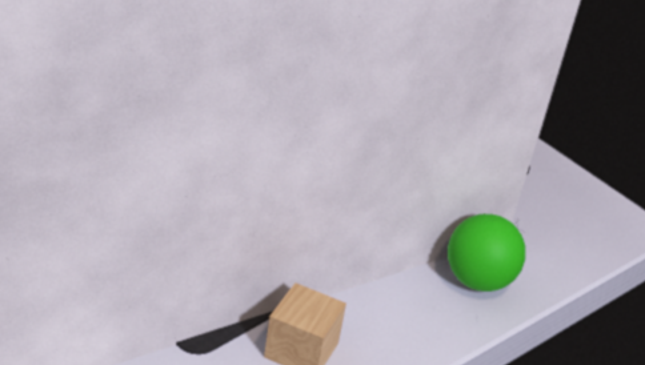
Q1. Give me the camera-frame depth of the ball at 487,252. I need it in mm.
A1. Approx. 532 mm.

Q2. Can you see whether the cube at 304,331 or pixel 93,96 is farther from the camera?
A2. The cube at 304,331.

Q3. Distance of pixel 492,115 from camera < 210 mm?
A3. No.

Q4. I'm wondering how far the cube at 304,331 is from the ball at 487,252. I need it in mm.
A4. Approx. 114 mm.

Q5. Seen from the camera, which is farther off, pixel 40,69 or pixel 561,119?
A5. Pixel 561,119.

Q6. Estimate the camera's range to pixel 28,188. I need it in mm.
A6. Approx. 399 mm.

